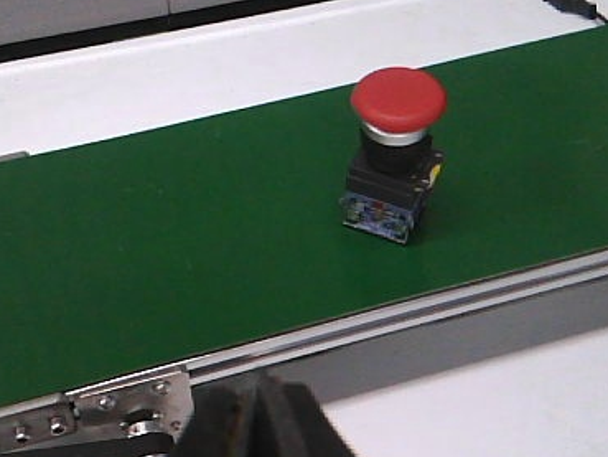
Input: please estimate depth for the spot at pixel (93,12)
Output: 59 cm
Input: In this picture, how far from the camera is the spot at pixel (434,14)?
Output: 63 cm
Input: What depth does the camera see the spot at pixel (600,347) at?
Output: 43 cm
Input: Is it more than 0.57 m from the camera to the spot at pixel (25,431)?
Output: No
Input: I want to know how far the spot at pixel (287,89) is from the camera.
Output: 57 cm
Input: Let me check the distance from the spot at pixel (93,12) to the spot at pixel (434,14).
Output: 25 cm
